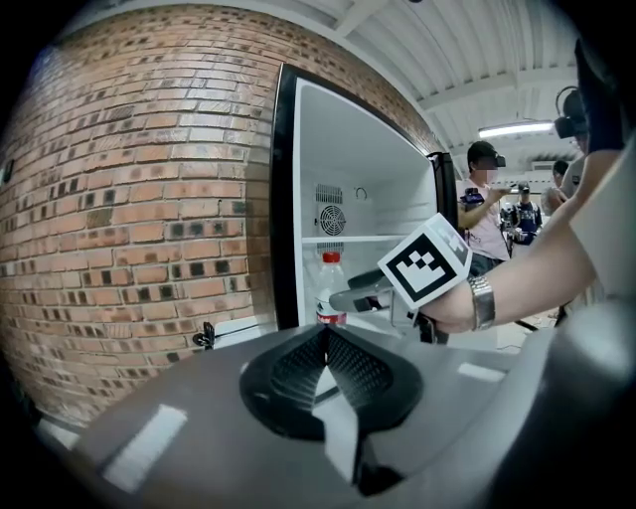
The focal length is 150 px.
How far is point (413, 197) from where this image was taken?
0.36 m

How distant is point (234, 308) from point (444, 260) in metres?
0.55

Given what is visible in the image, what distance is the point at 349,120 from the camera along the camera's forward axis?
0.19 metres

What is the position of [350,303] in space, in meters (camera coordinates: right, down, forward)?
(0.040, 0.073, 0.203)

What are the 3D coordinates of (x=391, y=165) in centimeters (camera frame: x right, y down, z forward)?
(17.8, -22.3, 33.5)

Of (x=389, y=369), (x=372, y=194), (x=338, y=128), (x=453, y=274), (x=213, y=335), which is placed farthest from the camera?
(x=372, y=194)

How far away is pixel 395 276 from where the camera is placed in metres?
0.15

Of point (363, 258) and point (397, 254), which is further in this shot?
point (363, 258)

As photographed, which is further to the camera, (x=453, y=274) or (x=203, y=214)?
(x=203, y=214)

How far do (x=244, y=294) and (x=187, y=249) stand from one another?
23.1 cm

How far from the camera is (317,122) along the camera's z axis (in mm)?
195

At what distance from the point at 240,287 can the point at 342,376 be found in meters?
0.46

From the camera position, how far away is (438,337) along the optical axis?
0.488ft

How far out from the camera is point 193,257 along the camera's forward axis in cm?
36.7

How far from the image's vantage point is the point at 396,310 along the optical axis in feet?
0.52

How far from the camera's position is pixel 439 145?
62.39 inches

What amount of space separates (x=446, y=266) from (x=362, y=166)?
13.08 inches

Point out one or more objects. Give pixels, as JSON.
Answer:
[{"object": "brick wall", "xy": [130, 198]}]
